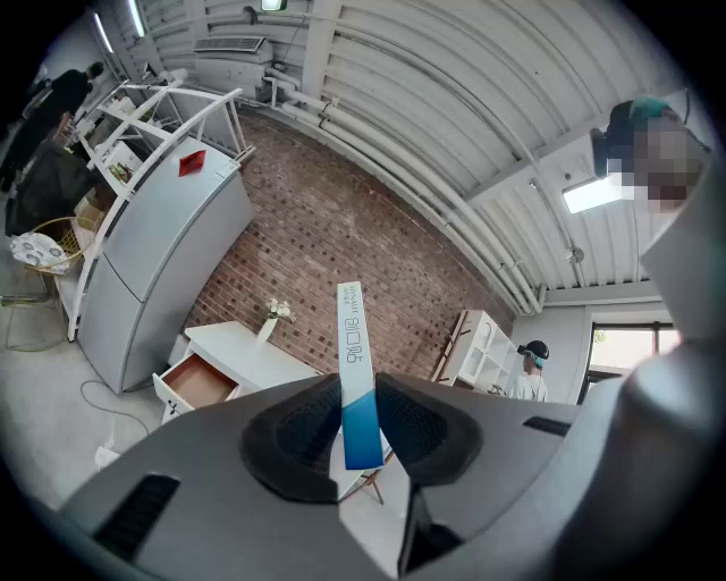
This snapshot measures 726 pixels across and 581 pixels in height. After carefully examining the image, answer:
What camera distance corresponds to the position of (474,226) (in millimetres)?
1529

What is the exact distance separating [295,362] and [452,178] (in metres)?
2.27

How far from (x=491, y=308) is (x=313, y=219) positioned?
2360 millimetres

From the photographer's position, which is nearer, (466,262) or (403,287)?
(403,287)

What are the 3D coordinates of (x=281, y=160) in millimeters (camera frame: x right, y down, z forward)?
(-739, -1235, 1299)

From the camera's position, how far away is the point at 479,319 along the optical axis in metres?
1.42

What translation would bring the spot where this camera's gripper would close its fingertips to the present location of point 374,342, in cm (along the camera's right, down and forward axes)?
(11.2, 37.4, 131.8)

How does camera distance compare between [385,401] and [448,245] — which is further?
[448,245]

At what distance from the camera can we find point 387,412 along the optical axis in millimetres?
87

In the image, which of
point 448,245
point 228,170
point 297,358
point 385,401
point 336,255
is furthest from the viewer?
point 448,245

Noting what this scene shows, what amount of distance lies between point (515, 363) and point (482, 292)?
3.447 ft

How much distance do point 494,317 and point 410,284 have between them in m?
1.44

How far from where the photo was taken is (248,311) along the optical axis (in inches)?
45.30

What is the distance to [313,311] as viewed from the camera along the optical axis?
1.30 meters

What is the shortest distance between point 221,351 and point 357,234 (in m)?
1.28

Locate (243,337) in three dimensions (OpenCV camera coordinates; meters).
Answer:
(-0.745, 0.289, 0.952)

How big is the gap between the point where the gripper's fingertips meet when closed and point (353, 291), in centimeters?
6.5

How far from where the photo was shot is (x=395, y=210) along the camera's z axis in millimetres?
1599

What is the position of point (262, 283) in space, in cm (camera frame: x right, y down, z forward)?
(-74.0, -6.8, 119.6)

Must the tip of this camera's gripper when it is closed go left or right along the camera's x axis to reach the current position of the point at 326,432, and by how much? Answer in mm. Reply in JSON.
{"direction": "left", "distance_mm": 27}

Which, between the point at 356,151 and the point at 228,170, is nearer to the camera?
the point at 228,170

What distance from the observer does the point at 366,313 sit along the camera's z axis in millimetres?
1425

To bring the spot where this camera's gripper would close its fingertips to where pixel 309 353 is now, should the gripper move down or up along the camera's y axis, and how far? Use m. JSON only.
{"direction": "down", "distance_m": 0.423}

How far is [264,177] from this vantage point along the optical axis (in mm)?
1244

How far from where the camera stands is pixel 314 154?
140.0 centimetres

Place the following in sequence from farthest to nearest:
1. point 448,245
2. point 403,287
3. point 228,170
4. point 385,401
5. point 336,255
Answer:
point 448,245
point 403,287
point 336,255
point 228,170
point 385,401

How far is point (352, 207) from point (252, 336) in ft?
4.38
